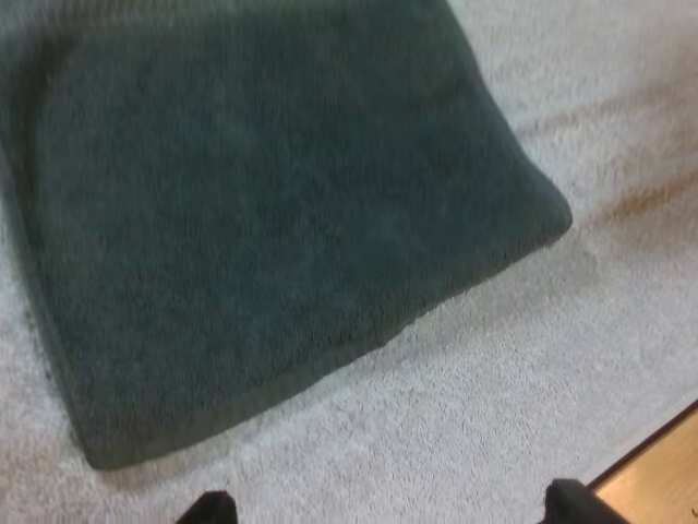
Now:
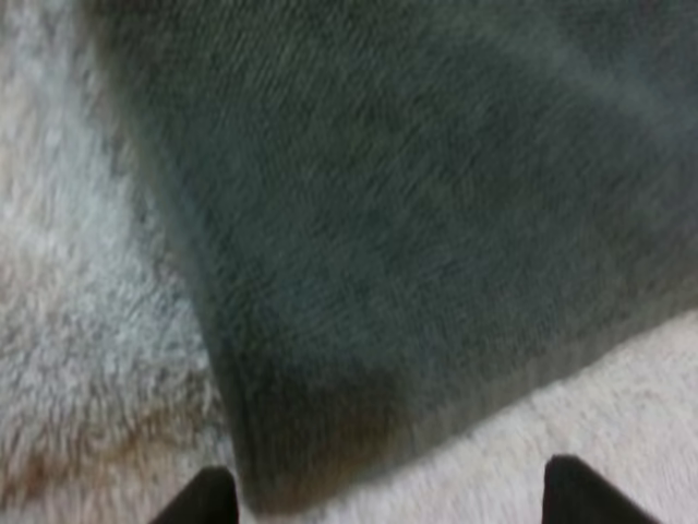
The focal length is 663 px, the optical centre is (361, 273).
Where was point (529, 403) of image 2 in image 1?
[341, 391]
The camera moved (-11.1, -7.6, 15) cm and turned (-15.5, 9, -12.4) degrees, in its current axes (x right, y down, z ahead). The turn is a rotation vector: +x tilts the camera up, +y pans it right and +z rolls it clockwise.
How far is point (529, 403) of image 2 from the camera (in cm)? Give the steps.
Same point in image 1: (341, 391)
Lens distortion: small
Corrected for the turn = (341, 391) rotated by (15.5, -9, 12.4) degrees = (231, 193)
Parallax in x = 231 − 529 = -298 px
Pixels from centre = 231 − 361 = -130 px
Depth = (focal length × move right − pixels from centre × move ahead) / parallax = (663 × (-11.1) − (-130) × 15) / (-298) = (-7359.3 − (-1950)) / (-298) = -5409.3 / (-298) = 18.2 cm
